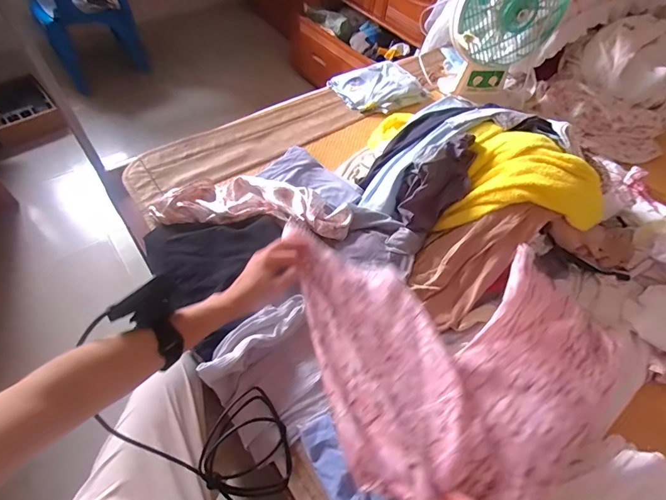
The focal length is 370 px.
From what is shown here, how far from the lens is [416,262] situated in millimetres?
722

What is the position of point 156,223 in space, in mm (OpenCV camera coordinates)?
(-369, -54, 760)

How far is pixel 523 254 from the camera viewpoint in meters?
0.66

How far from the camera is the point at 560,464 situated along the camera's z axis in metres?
0.48

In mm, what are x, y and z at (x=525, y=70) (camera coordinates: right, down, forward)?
(586, -547, 1170)

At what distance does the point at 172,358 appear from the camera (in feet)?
1.34

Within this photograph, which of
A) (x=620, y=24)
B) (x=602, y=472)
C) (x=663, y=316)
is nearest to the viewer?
(x=602, y=472)

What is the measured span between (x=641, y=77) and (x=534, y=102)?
0.26m

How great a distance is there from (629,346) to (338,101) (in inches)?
34.94

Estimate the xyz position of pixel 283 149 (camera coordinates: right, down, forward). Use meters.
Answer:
(-0.131, -0.261, 0.966)

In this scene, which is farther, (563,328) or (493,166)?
(493,166)

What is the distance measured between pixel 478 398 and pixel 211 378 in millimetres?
383

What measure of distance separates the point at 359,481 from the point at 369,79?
1.06m

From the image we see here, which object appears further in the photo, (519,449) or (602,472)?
(602,472)

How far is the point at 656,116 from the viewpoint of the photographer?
1.07 m

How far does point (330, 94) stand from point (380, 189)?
0.49 m

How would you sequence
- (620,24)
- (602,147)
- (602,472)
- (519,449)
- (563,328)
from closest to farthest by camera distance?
(519,449), (602,472), (563,328), (602,147), (620,24)

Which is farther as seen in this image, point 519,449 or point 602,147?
point 602,147

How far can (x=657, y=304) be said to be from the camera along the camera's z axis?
0.69 metres

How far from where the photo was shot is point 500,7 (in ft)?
3.12

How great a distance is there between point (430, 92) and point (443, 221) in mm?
596

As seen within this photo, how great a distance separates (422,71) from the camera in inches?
47.45

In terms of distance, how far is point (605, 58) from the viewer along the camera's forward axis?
110.3 cm
